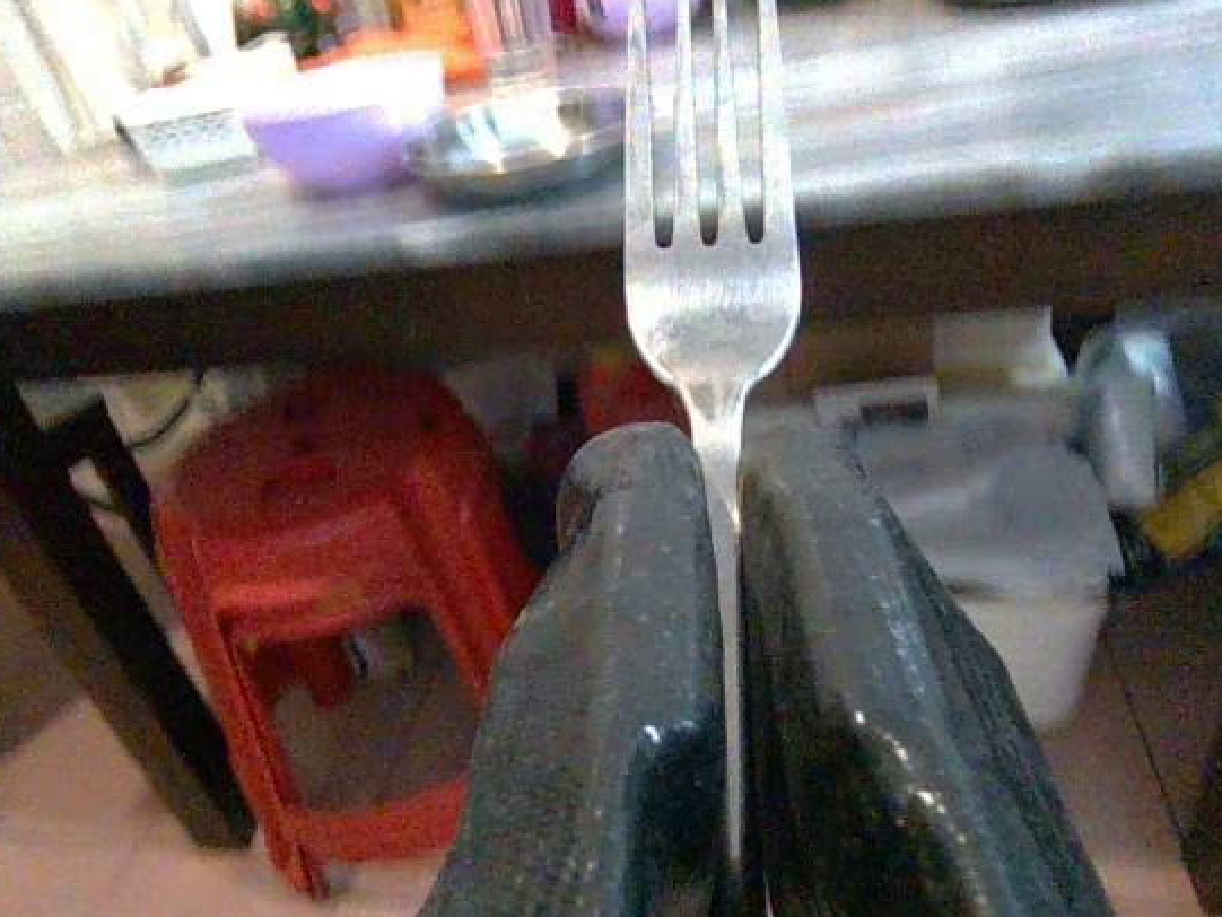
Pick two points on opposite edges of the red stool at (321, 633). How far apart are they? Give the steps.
Actual size ≈ 30.7 cm
Edge pixels: (206, 676), (524, 560)
Size in pixels = √((524 - 206)² + (676 - 560)²) = 338 px
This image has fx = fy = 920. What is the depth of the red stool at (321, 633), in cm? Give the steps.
Distance = focal length · actual size / size in pixels = 920 · 30.7 / 338 = 83.6 cm
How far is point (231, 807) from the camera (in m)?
1.01
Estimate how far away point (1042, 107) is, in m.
0.51
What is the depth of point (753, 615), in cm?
7.7
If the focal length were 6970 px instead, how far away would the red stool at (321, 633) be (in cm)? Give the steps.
Distance = focal length · actual size / size in pixels = 6970 · 30.7 / 338 = 633.1 cm
